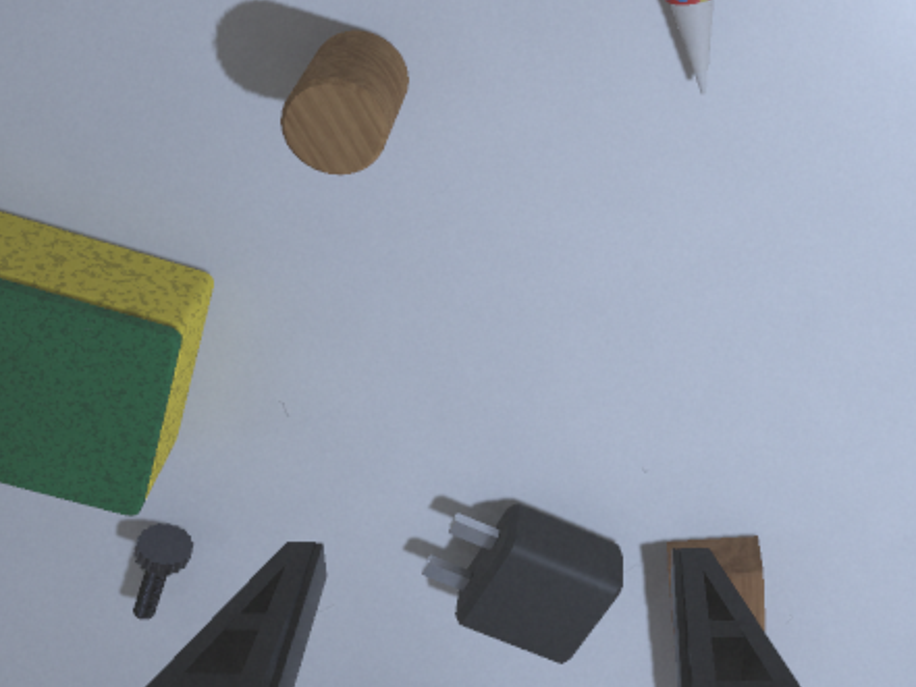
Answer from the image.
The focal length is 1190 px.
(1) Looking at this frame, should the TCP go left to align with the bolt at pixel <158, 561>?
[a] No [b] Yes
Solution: b
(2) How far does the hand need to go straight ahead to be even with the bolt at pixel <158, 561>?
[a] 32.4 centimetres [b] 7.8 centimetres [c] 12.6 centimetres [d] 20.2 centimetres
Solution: d
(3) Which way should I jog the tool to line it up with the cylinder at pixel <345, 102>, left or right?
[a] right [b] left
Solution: b
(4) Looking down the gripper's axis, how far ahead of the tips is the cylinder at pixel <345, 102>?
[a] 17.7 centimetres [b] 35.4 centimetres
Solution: a
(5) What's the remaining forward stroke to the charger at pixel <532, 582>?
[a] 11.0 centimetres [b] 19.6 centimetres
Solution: b
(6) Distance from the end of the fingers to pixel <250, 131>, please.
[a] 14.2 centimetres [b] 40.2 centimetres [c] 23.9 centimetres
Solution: c
